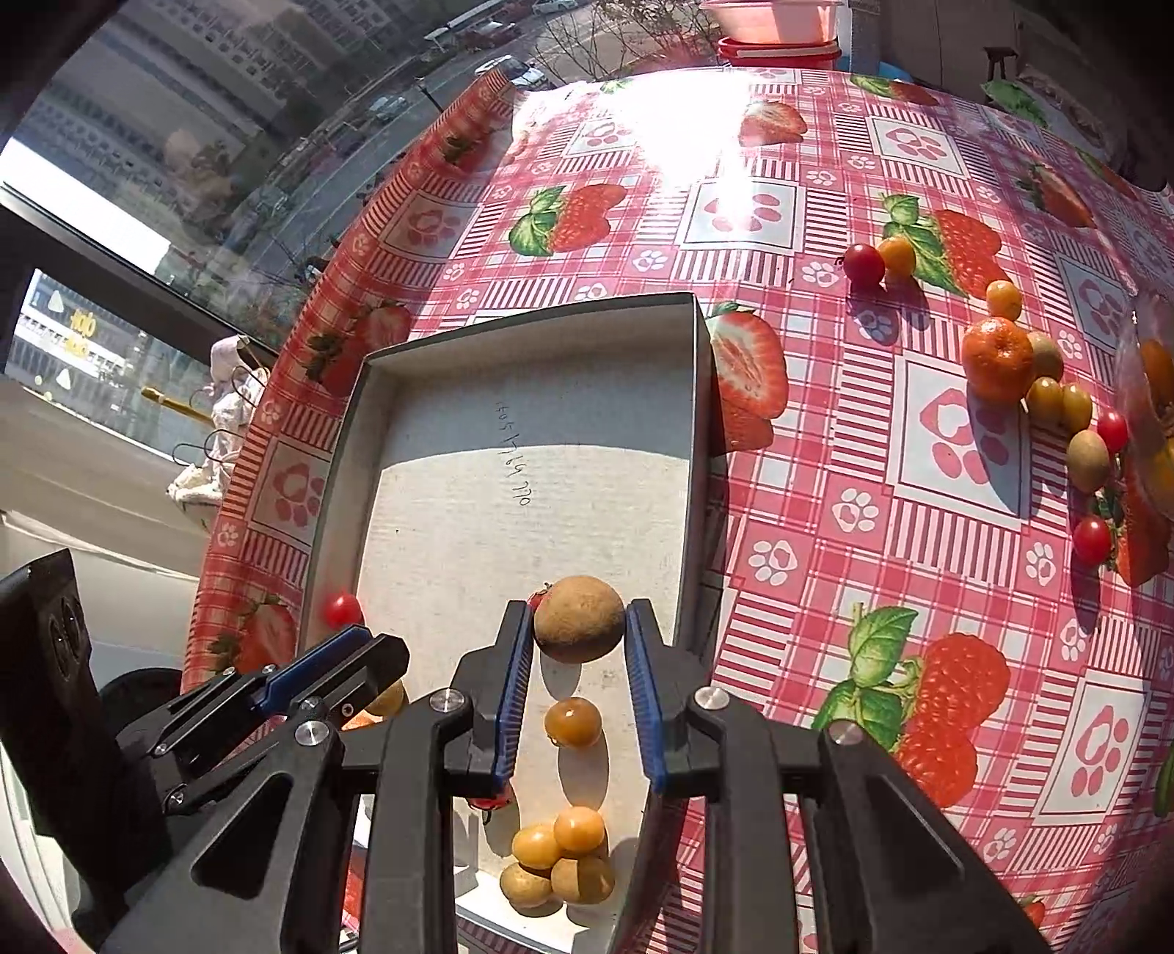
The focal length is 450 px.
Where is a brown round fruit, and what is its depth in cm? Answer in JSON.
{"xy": [580, 614], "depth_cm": 11.2}
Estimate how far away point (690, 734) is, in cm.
7.4
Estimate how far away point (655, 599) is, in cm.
17.8
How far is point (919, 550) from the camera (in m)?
0.140
